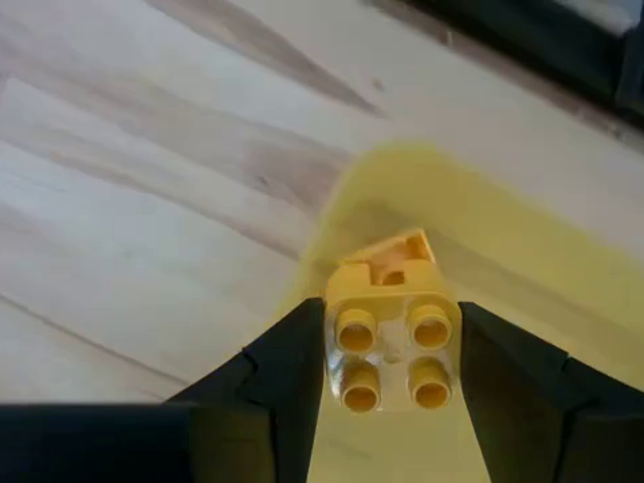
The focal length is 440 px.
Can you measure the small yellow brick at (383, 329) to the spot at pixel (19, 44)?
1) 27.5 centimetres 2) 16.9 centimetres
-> 2)
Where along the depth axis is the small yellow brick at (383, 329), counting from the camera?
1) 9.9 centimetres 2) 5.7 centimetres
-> 1)
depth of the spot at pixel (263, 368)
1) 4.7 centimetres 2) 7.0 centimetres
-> 2)
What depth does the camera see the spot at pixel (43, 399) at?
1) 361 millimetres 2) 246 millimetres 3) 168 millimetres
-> 3)
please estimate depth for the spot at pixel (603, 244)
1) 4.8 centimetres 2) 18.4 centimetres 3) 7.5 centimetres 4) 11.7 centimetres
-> 2)
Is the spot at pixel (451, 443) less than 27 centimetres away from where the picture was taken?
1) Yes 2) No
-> 1)
